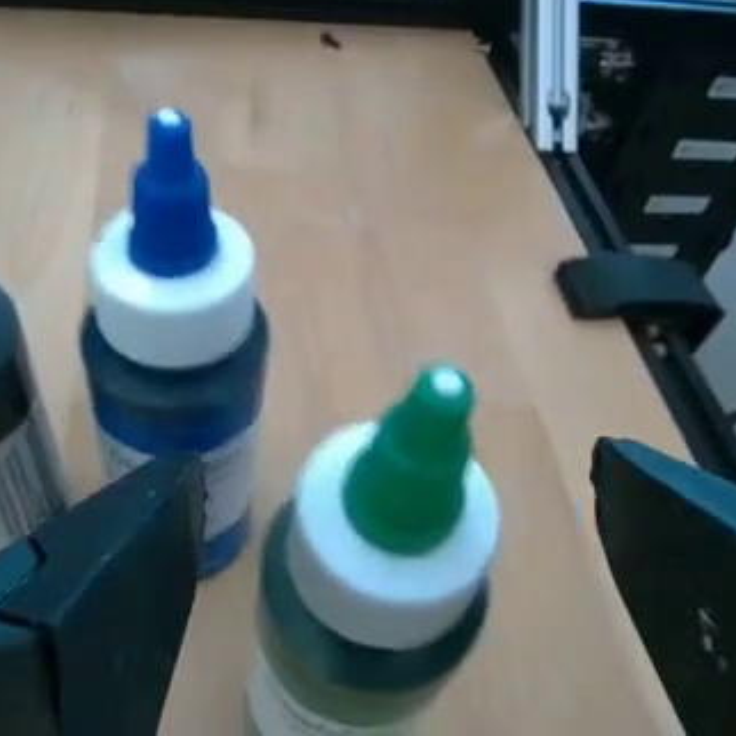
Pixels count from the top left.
Operator: how far till the fingertips are even with the blue-tipped bottle at (x=177, y=302)
I need it in inches.
Robot: about 0.4 inches
Operator: The green-tipped bottle at (x=389, y=531), left or right of the fingertips, and how much (inches)?
Robot: 0.1 inches left
Operator: The blue-tipped bottle at (x=177, y=302), relative to the gripper: left side or right side?
Robot: left
Operator: If I'm looking through this camera, how far away is the green-tipped bottle at (x=389, y=531) (inches)?
Robot: about 3.5 inches
Operator: How far is the blue-tipped bottle at (x=177, y=302) from the tool's pointing line, up or down, in the wrist camera image (inches)?
Robot: 0.8 inches up
